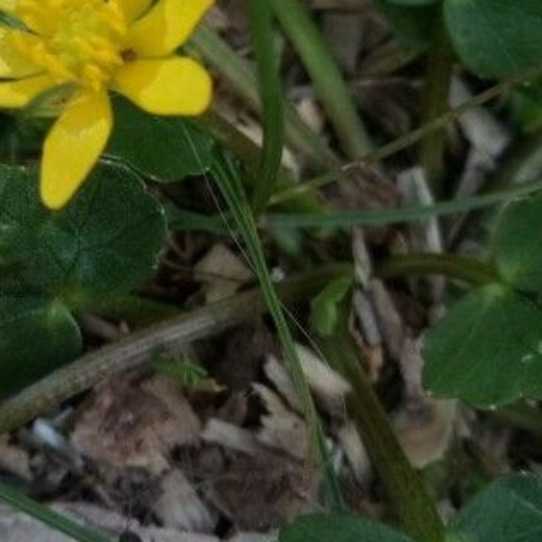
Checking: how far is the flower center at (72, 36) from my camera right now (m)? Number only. 0.178
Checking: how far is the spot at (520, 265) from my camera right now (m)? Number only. 0.196
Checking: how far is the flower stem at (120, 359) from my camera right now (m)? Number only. 0.201
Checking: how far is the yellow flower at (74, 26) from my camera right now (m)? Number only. 0.179
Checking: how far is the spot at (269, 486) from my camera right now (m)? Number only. 0.206
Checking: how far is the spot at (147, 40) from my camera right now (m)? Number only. 0.176
